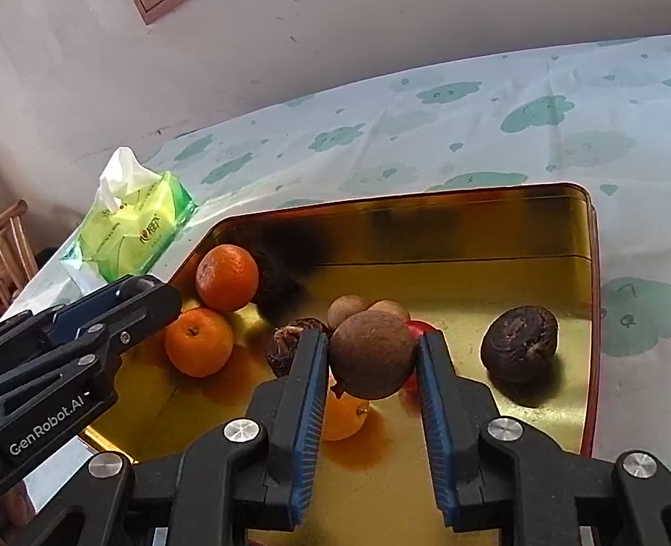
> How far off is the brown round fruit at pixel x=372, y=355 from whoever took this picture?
about 11.3cm
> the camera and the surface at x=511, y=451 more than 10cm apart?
no
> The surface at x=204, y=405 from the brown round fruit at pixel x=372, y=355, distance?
about 17.4cm
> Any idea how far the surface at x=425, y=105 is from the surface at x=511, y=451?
about 40.7cm
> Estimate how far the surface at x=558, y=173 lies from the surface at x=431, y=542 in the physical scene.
about 23.3cm
